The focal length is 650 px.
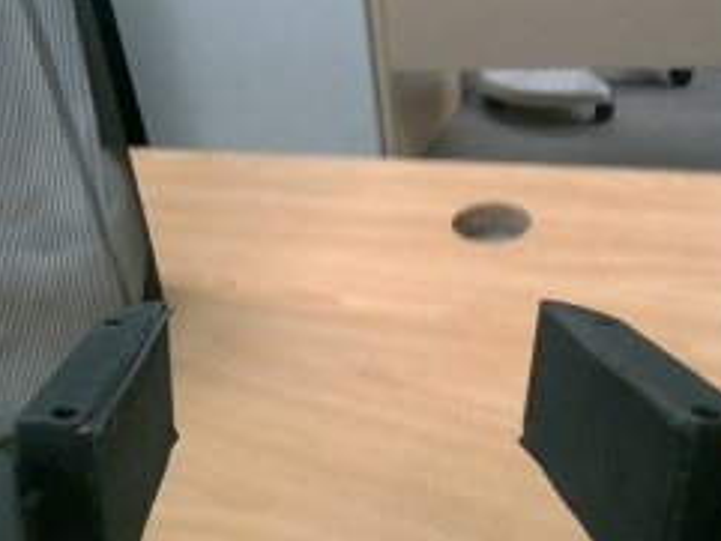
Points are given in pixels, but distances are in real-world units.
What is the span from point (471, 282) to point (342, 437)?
132 millimetres

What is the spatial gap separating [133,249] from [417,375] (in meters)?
0.156

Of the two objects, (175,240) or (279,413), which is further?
(175,240)

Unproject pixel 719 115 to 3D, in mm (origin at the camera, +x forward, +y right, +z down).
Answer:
(1872, 959, -416)

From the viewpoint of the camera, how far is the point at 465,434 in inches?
11.20

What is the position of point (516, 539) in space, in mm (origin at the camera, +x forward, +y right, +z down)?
(241, 57, 99)

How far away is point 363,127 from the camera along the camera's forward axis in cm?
169.6

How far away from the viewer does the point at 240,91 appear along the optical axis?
176.9cm

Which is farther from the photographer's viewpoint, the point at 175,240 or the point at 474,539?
the point at 175,240

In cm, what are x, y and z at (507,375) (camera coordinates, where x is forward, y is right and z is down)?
(31.3, 6.8, 5.0)

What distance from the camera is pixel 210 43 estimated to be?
1.714 m

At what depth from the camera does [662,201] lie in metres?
0.428

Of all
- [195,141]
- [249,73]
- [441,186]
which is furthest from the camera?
[195,141]

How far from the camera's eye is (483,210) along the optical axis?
0.446 m

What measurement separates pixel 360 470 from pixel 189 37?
1.685m

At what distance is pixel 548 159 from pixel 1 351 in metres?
1.677

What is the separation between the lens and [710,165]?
5.446 ft

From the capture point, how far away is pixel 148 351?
0.085 m

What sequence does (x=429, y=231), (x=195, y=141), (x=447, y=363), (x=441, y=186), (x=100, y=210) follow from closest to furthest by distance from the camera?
(x=100, y=210), (x=447, y=363), (x=429, y=231), (x=441, y=186), (x=195, y=141)

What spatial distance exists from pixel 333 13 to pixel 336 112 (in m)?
0.244

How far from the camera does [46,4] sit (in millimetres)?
254

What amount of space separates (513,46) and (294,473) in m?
1.370

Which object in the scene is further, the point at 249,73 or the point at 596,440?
the point at 249,73
